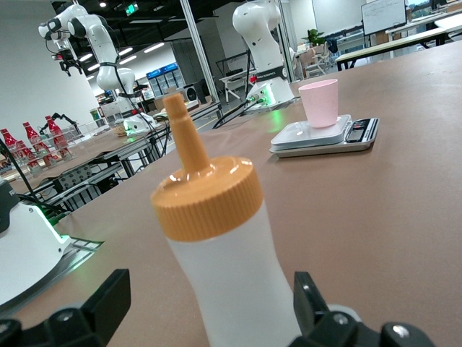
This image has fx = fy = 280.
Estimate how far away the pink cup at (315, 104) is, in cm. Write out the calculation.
Actual span: about 6.4 cm
Edges: (304, 107), (337, 101)
Apparent span = sqrt((337 - 304)^2 + (107 - 101)^2) = 34 px
Distance from the camera = focal length * actual span / apparent span = 280 * 6.4 / 34 = 52.7 cm
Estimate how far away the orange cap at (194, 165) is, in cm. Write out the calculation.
Actual span: about 6.4 cm
Edges: (166, 98), (223, 233)
Apparent span = sqrt((223 - 166)^2 + (233 - 98)^2) = 147 px
Distance from the camera = focal length * actual span / apparent span = 280 * 6.4 / 147 = 12.2 cm
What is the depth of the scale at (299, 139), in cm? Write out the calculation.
Actual span: about 20.2 cm
Edges: (271, 140), (377, 130)
Apparent span = sqrt((377 - 271)^2 + (140 - 130)^2) = 106 px
Distance from the camera = focal length * actual span / apparent span = 280 * 20.2 / 106 = 53.4 cm
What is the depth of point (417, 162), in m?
0.404
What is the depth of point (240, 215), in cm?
11.8
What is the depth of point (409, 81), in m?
0.884
